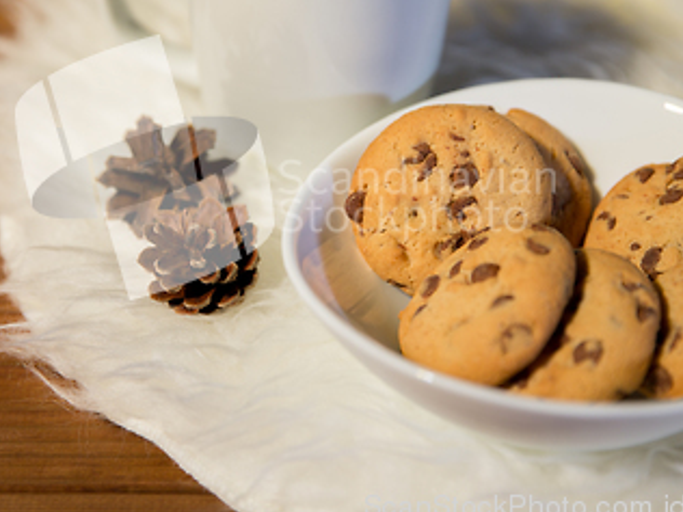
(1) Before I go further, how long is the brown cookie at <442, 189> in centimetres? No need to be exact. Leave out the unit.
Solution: 5
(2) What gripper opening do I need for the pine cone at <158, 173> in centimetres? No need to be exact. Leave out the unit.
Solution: 4
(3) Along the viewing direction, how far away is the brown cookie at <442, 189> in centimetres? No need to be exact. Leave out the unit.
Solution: 32
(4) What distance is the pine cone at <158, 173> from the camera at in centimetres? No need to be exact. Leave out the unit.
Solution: 37
